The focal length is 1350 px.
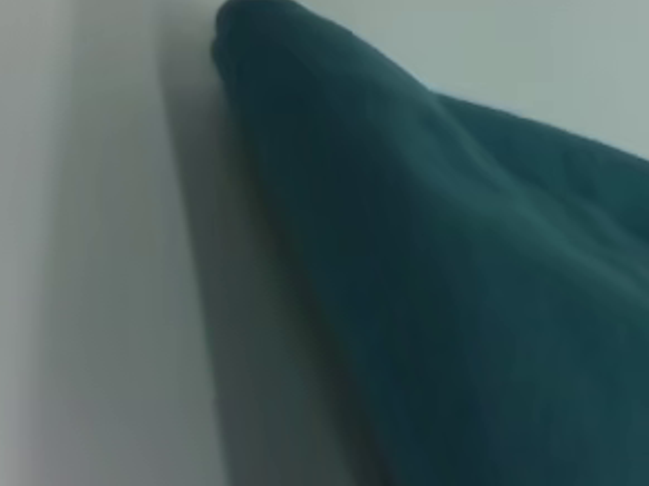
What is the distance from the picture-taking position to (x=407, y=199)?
22.5cm

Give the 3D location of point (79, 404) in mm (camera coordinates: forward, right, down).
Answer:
(205, -37, 24)

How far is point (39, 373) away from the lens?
0.202 m

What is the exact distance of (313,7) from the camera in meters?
0.278

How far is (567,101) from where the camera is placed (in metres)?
0.327

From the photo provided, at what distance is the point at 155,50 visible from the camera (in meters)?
0.245

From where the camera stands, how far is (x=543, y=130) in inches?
12.14

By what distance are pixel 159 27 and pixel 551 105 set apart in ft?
0.369

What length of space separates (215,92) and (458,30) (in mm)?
81

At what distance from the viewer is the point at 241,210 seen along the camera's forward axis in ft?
0.797

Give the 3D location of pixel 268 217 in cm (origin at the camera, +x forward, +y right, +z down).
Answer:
(24.7, -1.0, -0.5)

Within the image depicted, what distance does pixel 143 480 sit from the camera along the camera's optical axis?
20.7cm

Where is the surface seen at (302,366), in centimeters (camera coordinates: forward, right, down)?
(23.7, -0.4, 2.2)

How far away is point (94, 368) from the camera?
20.9cm

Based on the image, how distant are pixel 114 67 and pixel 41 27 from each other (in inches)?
0.57
